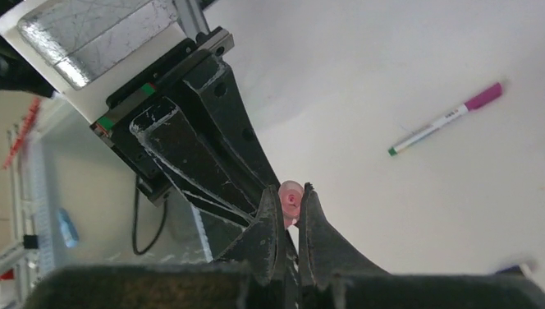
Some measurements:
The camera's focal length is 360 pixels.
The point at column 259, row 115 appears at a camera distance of 53 centimeters.
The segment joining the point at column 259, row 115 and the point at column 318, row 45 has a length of 13 centimeters.
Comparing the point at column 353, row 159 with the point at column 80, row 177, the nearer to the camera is the point at column 353, row 159.
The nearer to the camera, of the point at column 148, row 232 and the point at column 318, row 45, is the point at column 318, row 45.
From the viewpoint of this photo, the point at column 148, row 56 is 16 centimeters away.
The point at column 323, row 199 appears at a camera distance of 45 centimeters.
